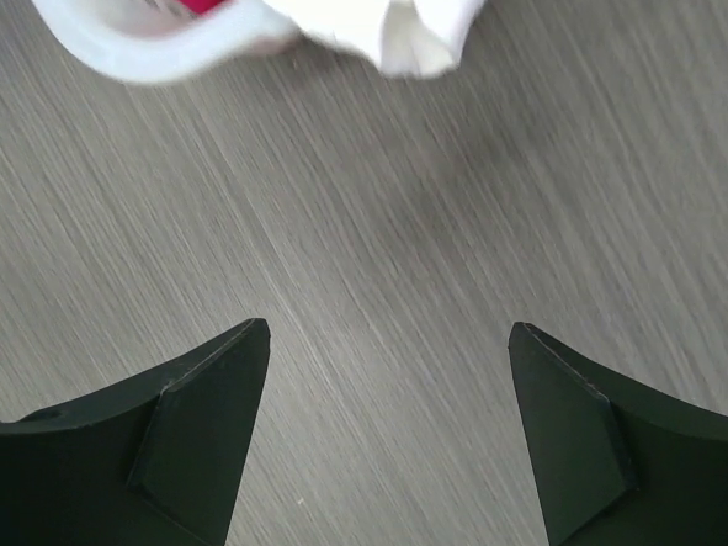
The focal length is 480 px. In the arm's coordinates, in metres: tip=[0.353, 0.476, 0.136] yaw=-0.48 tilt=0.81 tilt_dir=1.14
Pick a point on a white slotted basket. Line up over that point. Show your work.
White slotted basket: pixel (118, 24)
Where the gripper would land: (401, 290)
Gap right in the picture ≈ -0.091 m
Gap up in the picture ≈ 0.099 m
Picture right, in the arm's axes = (cos(yaw), sin(yaw)) = (cos(-0.48), sin(-0.48)) = (0.887, -0.462)
Picture up, in the arm's axes = (-sin(yaw), cos(yaw)) = (0.462, 0.887)
Move = gap right × picture right + gap up × picture up = -0.091 × (0.887, -0.462) + 0.099 × (0.462, 0.887) = (-0.035, 0.130) m
New position = tip + move = (0.353, 0.476) + (-0.035, 0.130) = (0.318, 0.606) m
Length of the move = √((-0.035)² + 0.130²) = 0.135 m
Lined up to begin with (within 0.02 m)? 0.135 ≥ 0.02, so no
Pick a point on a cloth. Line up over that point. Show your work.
Cloth: pixel (409, 24)
Where the gripper would land: (401, 290)
Gap right in the picture ≈ 0.007 m
Gap up in the picture ≈ 0.088 m
Picture right, in the arm's axes = (cos(yaw), sin(yaw)) = (cos(-0.48), sin(-0.48)) = (0.887, -0.462)
Picture up, in the arm's axes = (-sin(yaw), cos(yaw)) = (0.462, 0.887)
Move = gap right × picture right + gap up × picture up = 0.007 × (0.887, -0.462) + 0.088 × (0.462, 0.887) = (0.047, 0.075) m
New position = tip + move = (0.353, 0.476) + (0.047, 0.075) = (0.400, 0.551) m
Length of the move = √(0.047² + 0.075²) = 0.089 m
Lined up to begin with (within 0.02 m)? 0.089 ≥ 0.02, so no
